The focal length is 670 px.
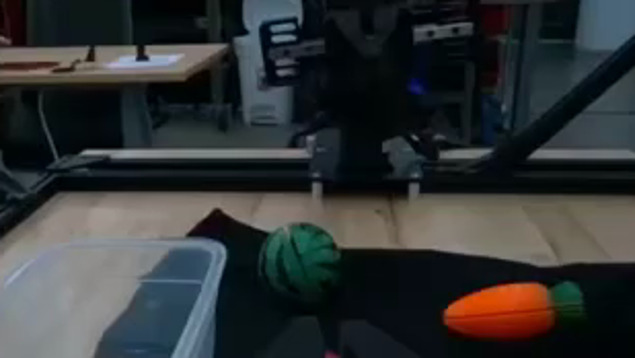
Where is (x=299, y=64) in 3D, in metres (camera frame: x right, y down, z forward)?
(-0.018, -0.100, 0.602)

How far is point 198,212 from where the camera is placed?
721mm

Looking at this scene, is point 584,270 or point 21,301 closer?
point 21,301

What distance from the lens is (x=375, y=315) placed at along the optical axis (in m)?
0.49

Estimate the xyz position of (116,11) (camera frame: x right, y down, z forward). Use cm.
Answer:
(-90.3, -74.2, 298.5)

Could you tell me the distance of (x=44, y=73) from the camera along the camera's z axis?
2194 millimetres

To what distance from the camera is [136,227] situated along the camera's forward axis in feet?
2.24

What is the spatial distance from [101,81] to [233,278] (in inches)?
69.84

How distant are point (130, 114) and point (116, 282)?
2251mm

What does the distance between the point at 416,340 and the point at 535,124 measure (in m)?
0.39

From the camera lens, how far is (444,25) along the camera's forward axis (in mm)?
599

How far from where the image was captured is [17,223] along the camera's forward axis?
27.51 inches

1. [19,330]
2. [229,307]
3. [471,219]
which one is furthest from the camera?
[471,219]

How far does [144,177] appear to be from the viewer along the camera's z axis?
0.80m

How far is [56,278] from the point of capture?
1.371ft

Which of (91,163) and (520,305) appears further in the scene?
(91,163)

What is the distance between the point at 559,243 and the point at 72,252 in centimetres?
44.1

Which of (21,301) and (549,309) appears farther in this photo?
(549,309)

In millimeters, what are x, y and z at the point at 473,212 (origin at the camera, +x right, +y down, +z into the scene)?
(163, 37, 713)

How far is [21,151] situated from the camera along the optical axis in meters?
2.71

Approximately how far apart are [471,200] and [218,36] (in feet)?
14.95

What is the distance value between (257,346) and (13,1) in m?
4.88

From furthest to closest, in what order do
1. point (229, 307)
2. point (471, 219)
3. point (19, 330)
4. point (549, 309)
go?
point (471, 219) → point (229, 307) → point (549, 309) → point (19, 330)
